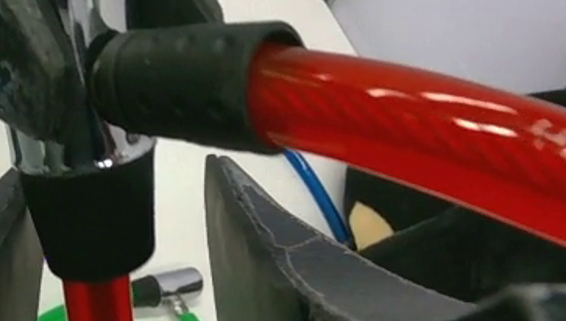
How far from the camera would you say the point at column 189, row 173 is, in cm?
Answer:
56.6 cm
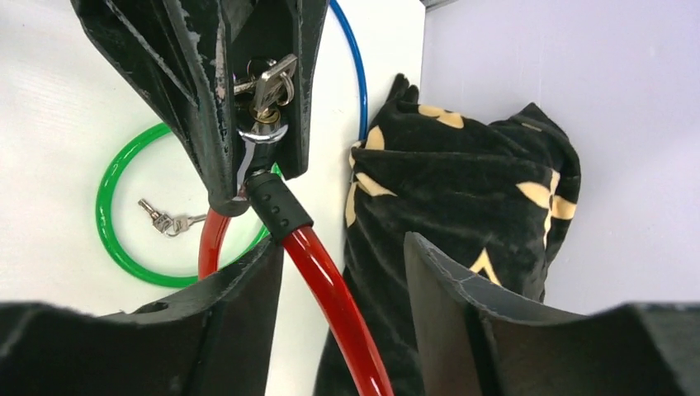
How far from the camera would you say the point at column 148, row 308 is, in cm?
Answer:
7.5 cm
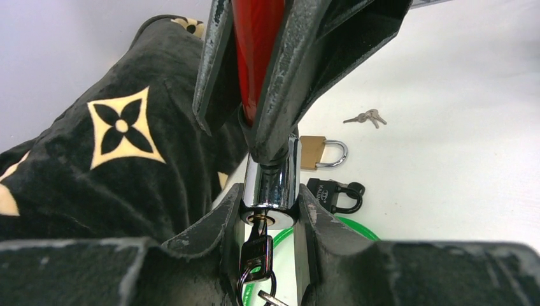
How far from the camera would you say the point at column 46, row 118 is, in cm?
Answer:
51.9 cm
